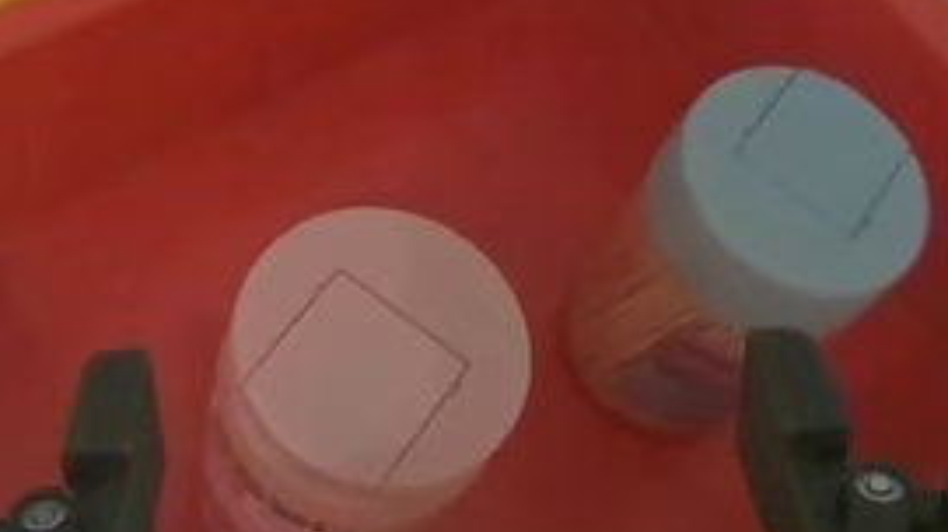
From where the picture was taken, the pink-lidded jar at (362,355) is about 21.9 cm away.
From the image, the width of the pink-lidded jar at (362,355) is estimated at 6.5 cm.
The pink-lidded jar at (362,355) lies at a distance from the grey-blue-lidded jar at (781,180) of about 8.7 cm.
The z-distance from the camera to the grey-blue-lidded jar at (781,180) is 25.2 cm.
